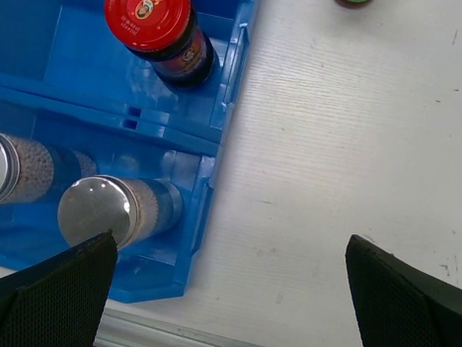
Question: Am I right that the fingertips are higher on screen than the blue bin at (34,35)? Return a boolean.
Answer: false

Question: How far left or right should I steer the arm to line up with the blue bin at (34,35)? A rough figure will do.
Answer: left: 9 inches

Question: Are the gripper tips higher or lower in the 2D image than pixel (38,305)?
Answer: higher

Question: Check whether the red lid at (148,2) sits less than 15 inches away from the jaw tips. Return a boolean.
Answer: true

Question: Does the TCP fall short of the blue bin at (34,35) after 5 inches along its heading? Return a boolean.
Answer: true

